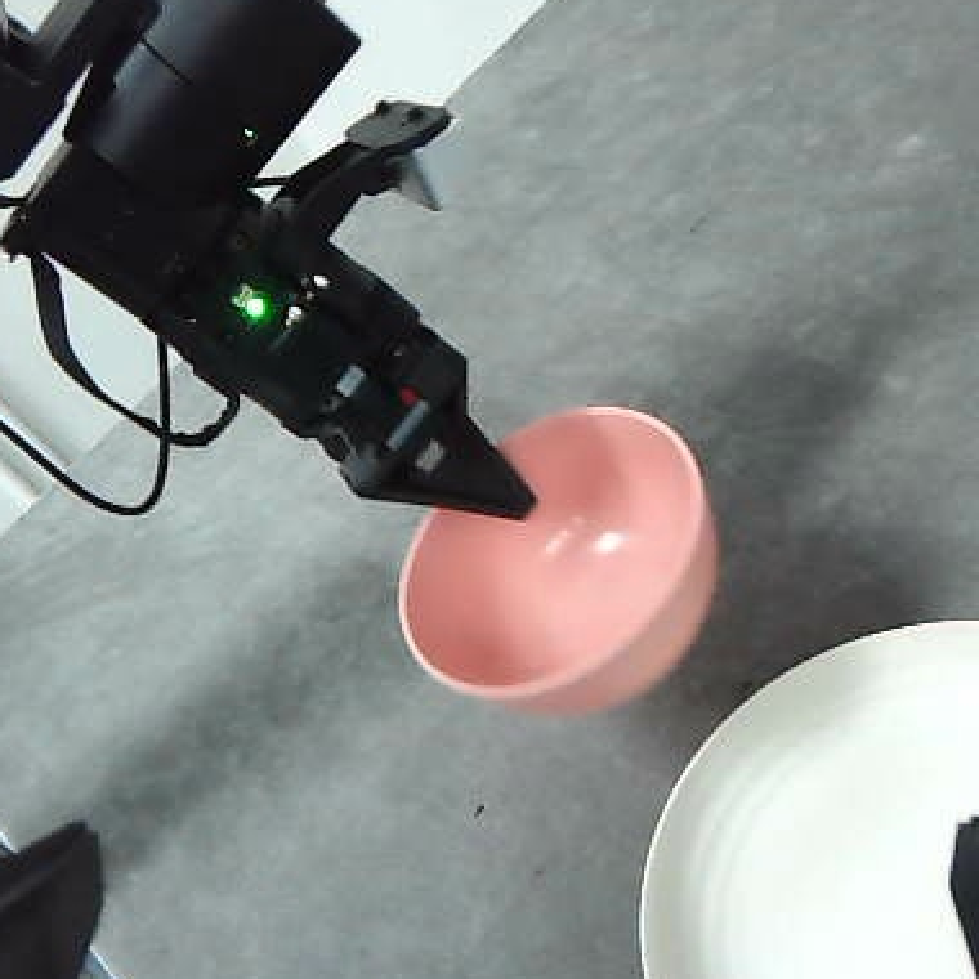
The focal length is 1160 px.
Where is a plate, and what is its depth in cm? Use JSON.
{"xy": [841, 905], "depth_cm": 38.7}
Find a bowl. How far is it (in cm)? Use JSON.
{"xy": [573, 593], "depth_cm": 46.1}
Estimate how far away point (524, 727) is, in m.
0.500
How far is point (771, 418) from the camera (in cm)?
55.2
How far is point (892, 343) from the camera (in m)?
0.548
